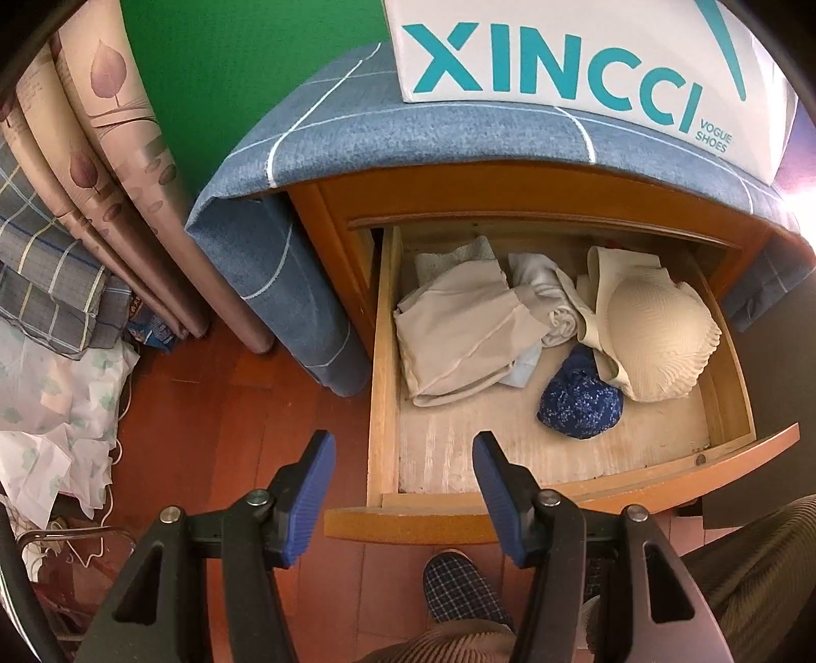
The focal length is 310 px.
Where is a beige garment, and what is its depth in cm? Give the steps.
Position in the image: (463, 330)
Opposite edges: (436, 278), (496, 381)
Size in the image = sqrt((496 - 436)^2 + (381 - 278)^2) = 119 px
Actual size ≈ 9.5 cm
Distance = focal length * actual size / size in the image = 310 * 9.5 / 119 = 24.7 cm
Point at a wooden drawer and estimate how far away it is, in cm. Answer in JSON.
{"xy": [633, 461], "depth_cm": 22.0}
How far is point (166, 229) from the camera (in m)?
0.319
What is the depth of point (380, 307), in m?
0.250
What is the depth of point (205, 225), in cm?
12.0
